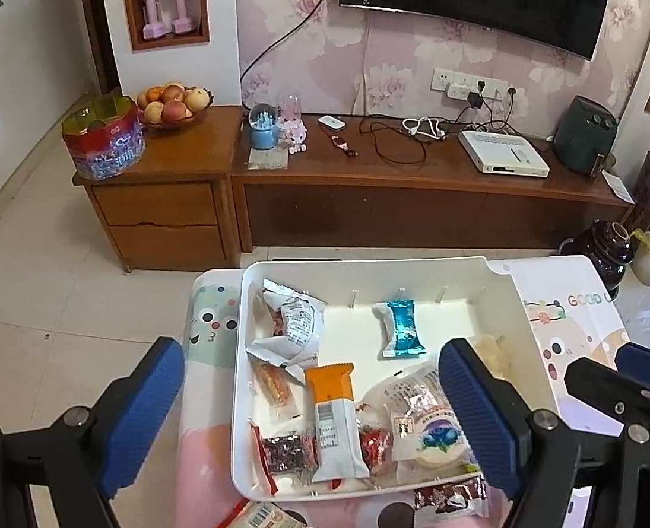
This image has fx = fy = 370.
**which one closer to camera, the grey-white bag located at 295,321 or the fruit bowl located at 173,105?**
The grey-white bag

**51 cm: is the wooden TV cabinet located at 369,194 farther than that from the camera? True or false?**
True

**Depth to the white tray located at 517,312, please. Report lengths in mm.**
381 mm

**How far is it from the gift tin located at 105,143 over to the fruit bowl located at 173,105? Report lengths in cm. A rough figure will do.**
26 cm

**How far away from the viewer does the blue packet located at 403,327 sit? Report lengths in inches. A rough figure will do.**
17 in

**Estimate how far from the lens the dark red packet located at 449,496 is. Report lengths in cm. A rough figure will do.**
31 cm

